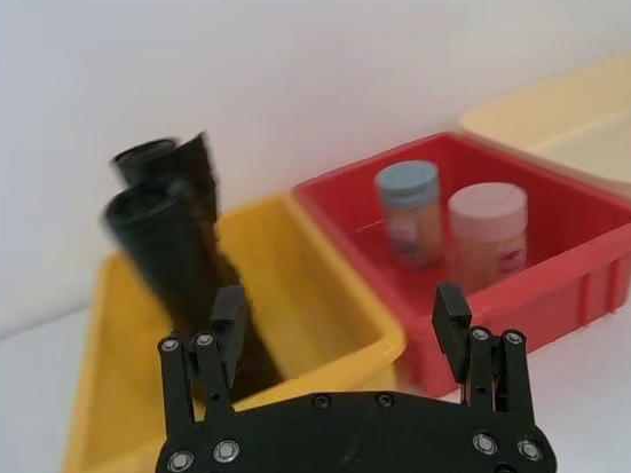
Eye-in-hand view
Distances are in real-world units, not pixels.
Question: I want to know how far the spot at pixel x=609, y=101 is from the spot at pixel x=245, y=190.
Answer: 482 mm

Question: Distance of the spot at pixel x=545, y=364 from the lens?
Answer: 298 mm

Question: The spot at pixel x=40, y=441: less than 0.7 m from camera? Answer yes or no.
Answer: yes

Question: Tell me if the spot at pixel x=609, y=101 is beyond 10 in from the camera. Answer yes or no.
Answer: yes

